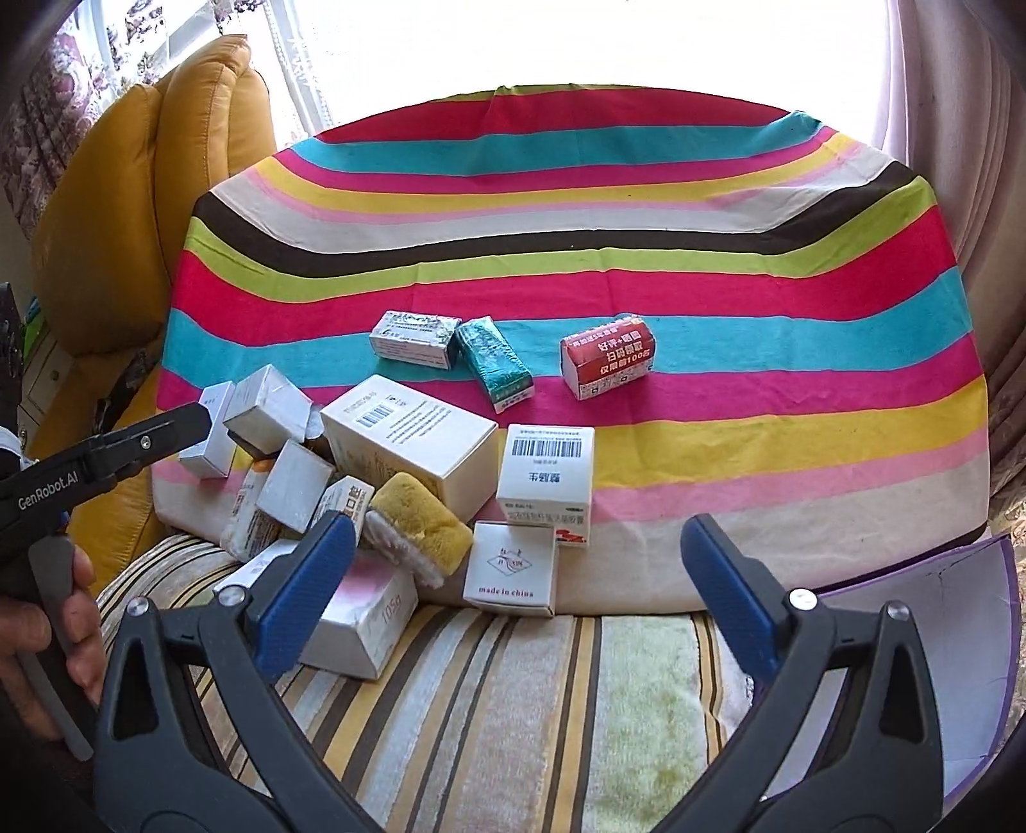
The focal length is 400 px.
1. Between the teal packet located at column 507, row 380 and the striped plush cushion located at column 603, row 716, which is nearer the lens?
The striped plush cushion.
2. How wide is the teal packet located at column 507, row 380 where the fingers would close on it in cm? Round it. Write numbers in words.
Three centimetres.
